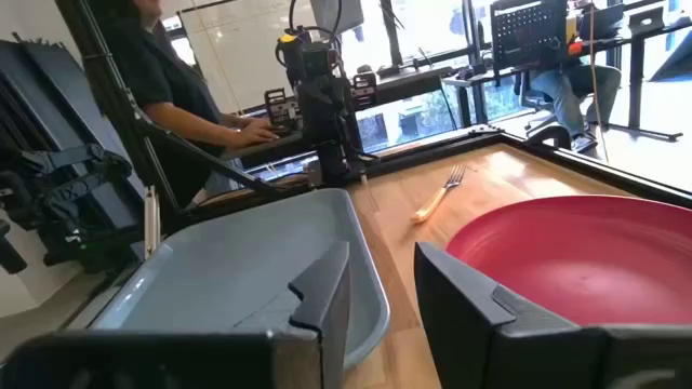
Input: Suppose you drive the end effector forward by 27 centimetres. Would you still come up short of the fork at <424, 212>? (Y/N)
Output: Y.
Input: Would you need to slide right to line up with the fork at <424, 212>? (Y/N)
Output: Y.
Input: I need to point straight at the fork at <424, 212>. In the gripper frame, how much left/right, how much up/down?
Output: 9.6 centimetres to the right / 15.4 centimetres down.
